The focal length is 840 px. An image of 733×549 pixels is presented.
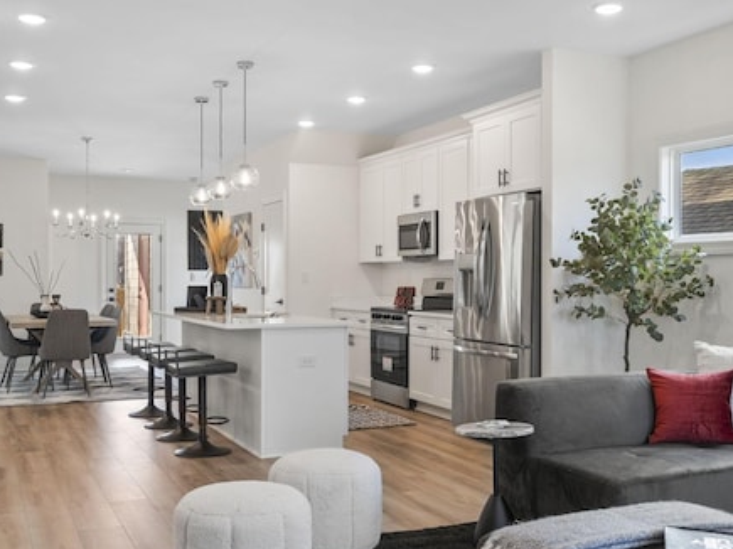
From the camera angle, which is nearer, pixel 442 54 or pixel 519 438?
pixel 519 438

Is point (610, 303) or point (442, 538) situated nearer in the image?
point (442, 538)

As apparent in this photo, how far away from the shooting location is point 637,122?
5.62 meters

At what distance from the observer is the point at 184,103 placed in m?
7.31

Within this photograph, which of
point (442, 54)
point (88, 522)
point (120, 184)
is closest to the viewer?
point (88, 522)

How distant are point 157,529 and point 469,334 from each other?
2.98 metres

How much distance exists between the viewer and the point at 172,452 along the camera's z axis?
17.8 feet

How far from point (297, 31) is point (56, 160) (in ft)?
21.8

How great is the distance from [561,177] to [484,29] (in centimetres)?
108

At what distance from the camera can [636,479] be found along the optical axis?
3.07 meters

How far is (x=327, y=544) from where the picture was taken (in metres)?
3.10

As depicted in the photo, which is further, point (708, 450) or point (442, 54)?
point (442, 54)

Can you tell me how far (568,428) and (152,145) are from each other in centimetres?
715

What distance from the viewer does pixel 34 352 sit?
8.62 meters

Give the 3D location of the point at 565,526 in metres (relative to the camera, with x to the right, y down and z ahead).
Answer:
(0.56, 0.71, 2.33)

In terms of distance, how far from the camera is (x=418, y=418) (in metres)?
6.74

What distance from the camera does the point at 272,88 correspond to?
22.0 ft

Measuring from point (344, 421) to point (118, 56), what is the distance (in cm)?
292

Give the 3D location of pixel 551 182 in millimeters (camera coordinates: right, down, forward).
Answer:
(1211, -599, 5448)

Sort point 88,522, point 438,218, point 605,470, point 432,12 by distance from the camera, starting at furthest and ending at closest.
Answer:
point 438,218, point 432,12, point 88,522, point 605,470

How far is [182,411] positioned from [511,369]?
2.29m

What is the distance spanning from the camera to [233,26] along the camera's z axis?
5102mm

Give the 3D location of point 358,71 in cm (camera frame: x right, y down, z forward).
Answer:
(-6, -147, 614)
